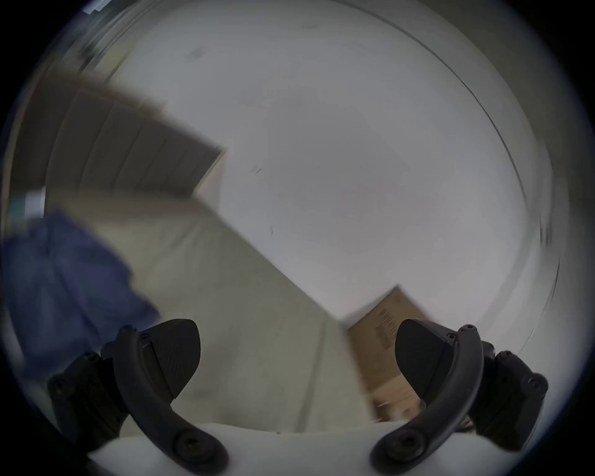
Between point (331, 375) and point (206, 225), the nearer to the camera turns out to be point (331, 375).
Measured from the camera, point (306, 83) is 90 cm away.
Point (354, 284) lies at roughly 114 cm from the camera.
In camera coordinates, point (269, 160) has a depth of 102 cm.
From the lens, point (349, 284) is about 114 cm away.
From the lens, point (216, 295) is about 51 cm away.
